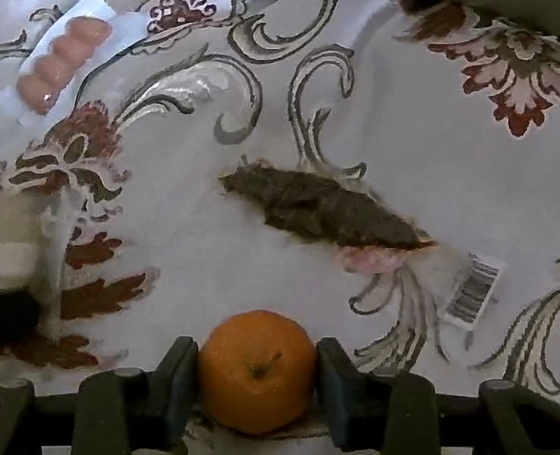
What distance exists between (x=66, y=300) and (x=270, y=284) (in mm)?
80

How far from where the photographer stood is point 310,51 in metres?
0.235

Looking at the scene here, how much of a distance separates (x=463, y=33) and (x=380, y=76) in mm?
46

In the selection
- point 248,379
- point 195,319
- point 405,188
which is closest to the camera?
point 248,379

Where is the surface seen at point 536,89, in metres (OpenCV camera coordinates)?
(0.110, -0.059, 0.200)

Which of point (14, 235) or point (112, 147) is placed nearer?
point (14, 235)

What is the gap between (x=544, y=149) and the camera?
19.5 cm

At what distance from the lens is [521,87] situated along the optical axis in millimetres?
204

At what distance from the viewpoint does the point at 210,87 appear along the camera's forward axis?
24.1 cm

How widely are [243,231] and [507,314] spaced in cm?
10.7

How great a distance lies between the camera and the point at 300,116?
0.231m

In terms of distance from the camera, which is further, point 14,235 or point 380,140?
point 380,140

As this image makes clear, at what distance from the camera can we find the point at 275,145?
0.753 ft

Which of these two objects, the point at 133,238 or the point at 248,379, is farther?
the point at 133,238

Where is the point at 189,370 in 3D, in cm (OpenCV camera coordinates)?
(-2.2, 3.4, 12.1)

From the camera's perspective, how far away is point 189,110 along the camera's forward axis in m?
0.241

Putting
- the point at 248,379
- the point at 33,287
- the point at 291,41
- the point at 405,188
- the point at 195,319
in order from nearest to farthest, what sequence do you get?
the point at 248,379
the point at 33,287
the point at 195,319
the point at 405,188
the point at 291,41

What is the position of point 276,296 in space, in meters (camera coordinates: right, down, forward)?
(-0.001, 0.025, 0.191)

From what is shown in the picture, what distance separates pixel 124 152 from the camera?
0.240 meters

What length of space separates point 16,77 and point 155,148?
0.121 meters

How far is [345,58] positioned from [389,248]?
93mm

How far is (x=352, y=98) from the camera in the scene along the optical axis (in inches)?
9.19

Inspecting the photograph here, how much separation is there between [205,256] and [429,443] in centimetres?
14.4
